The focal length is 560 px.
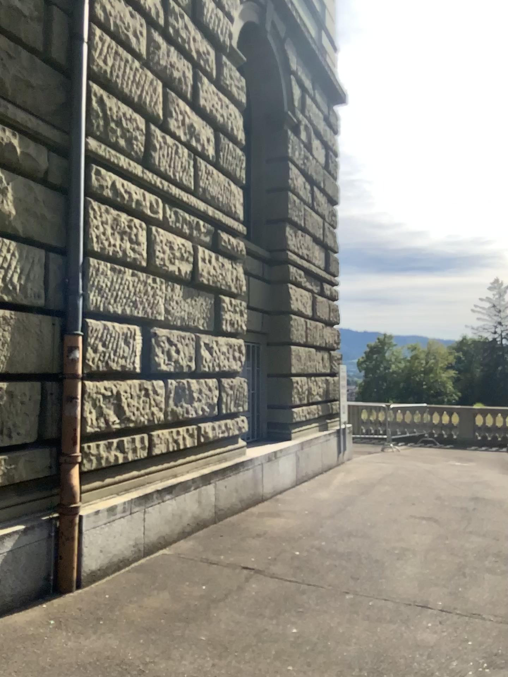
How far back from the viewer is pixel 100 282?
4816mm

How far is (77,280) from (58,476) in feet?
5.04

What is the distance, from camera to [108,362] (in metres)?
4.82

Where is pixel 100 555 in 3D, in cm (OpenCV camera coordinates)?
(-120, 176, 439)

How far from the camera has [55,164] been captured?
453 cm

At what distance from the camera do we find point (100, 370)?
4.72m

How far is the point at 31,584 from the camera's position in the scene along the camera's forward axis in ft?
12.9

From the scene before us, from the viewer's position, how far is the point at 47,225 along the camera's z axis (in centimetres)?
436

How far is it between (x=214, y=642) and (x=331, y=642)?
2.37 ft

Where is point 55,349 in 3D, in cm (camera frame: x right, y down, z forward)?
(-153, 14, 432)

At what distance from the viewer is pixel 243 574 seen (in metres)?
4.51

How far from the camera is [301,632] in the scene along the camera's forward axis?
11.8 feet

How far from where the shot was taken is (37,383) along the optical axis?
418 cm

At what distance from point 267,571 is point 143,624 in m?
1.26

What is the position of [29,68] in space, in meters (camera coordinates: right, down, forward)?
(-1.72, -2.02, 4.29)
